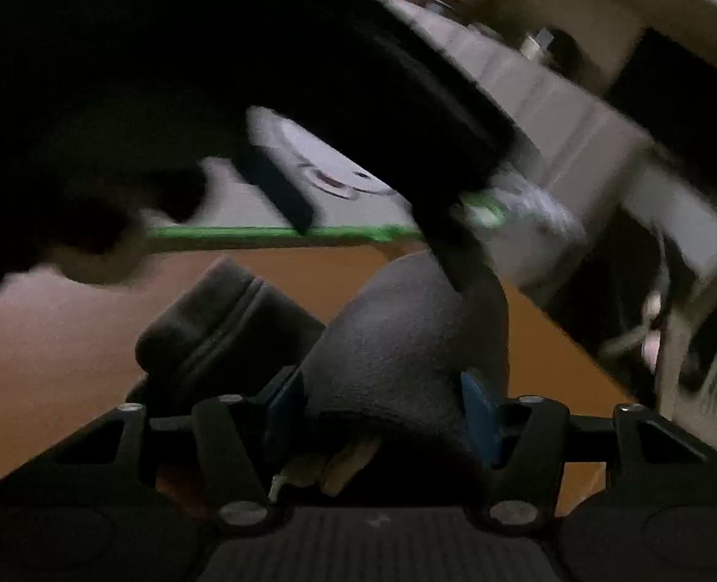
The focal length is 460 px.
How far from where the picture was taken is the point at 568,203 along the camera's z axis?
1.18m

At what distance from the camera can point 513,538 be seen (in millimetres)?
52

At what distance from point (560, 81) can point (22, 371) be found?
1415mm

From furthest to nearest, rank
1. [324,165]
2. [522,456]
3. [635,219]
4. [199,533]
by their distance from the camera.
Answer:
[635,219], [324,165], [522,456], [199,533]

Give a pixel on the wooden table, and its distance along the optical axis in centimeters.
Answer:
(4, 376), 15.7 centimeters

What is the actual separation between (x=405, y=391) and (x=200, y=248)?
219 mm

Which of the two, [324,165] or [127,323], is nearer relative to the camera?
[127,323]

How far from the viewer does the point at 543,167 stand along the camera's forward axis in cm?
122.4

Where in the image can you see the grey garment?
[405,344]

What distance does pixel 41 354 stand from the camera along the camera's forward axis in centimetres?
17.6

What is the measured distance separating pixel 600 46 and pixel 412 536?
2.00 metres

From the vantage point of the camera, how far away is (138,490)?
0.193 feet

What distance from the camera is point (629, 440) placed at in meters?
0.07

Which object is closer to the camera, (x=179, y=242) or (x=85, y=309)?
(x=85, y=309)

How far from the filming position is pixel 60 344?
18.5 cm

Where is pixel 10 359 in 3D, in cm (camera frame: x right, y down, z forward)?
(-15.9, 3.3, 16.4)

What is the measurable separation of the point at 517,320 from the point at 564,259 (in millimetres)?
929

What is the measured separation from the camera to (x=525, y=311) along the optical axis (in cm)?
45.1

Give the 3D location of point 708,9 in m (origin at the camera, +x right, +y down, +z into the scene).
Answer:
(1.081, -0.868, 0.908)
